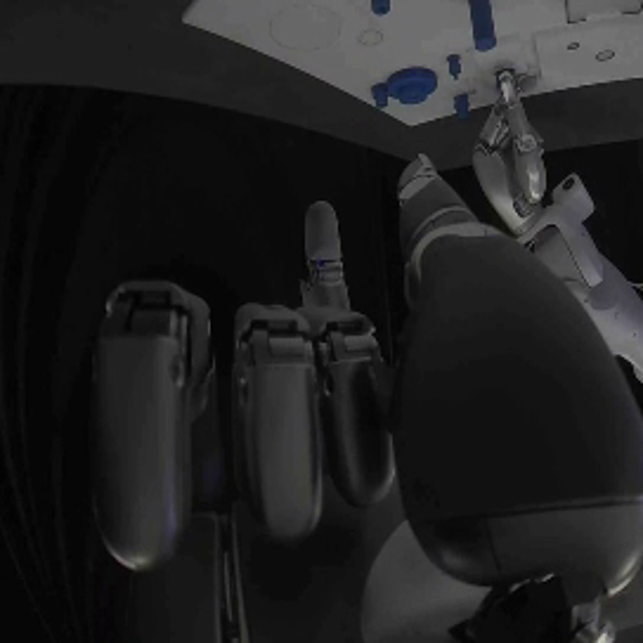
The camera sees the spot at pixel (516, 27) at a depth of 202 mm.
Between the spot at pixel (221, 65) and the spot at pixel (516, 27), the distance is 296 mm.
In the real scene, the spot at pixel (140, 81) and the spot at pixel (544, 107) are separated by 566 mm, point to point.
Of the spot at pixel (641, 152) and the spot at pixel (221, 65), the more remote from the camera is the spot at pixel (641, 152).
From the spot at pixel (436, 13) to the spot at pixel (320, 109) it is 244 mm.
